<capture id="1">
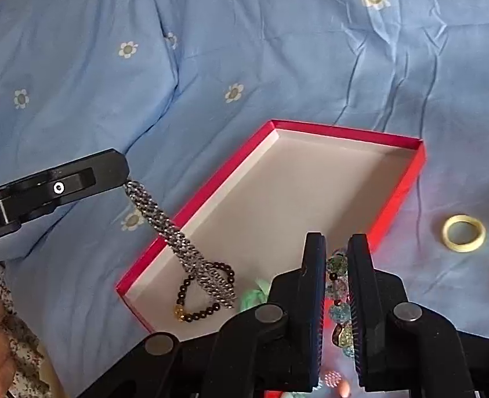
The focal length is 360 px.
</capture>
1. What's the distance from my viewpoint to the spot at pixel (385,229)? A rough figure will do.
28 cm or so.
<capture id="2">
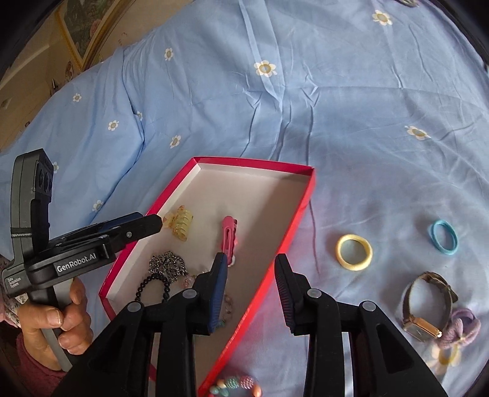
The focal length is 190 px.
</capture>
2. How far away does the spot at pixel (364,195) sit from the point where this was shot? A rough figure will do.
Its depth is about 19 cm.
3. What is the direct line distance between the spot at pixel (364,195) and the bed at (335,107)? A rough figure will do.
21 cm or so.
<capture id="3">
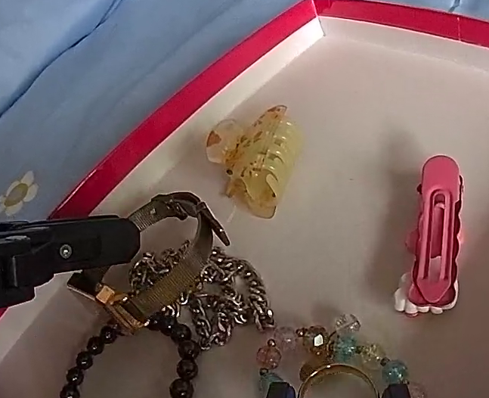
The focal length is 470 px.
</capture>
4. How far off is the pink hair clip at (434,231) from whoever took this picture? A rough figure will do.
15 cm.
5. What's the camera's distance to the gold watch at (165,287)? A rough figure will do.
17 cm.
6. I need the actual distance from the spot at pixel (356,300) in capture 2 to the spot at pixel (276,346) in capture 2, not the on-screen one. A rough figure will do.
Looks like 8 cm.
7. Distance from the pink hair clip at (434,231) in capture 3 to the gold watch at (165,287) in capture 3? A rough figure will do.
It comes to 10 cm.
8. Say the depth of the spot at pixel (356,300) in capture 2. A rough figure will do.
Around 13 cm.
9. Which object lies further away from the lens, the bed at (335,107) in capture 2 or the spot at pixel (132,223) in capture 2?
Probably the bed at (335,107) in capture 2.
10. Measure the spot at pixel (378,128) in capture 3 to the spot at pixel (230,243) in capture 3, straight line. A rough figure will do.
Just about 8 cm.
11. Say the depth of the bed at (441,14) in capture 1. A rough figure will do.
40 cm or so.
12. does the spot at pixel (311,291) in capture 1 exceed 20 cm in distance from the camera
no
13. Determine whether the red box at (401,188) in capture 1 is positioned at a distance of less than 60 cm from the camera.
yes
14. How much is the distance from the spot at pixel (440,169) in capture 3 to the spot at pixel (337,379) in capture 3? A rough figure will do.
They're about 8 cm apart.
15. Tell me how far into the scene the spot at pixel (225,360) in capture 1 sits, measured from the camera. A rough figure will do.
Roughly 7 cm.
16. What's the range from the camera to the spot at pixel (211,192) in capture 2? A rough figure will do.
The depth is 28 cm.
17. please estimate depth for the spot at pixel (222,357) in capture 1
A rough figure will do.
I'd say 7 cm.
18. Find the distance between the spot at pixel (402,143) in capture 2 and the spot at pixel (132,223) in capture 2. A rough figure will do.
About 35 cm apart.
